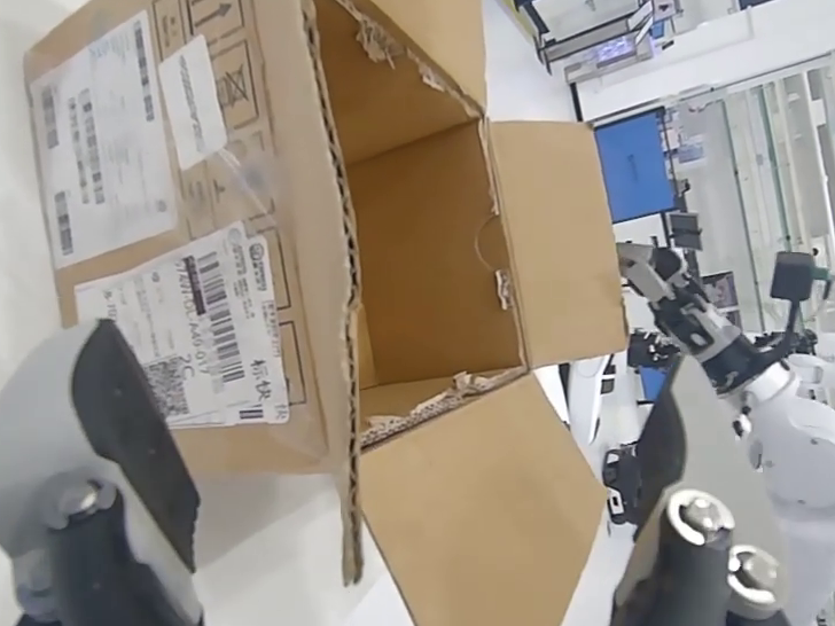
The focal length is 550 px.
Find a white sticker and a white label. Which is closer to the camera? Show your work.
White sticker: pixel (189, 88), depth ≈ 22.4 cm
White label: pixel (103, 143), depth ≈ 25.5 cm
Depths: 22.4 < 25.5
Closer: white sticker
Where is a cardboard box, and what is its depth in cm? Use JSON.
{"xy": [399, 252], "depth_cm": 48.0}
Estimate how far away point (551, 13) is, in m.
5.251
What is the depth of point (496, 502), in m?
0.295
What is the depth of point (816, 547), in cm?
46.6
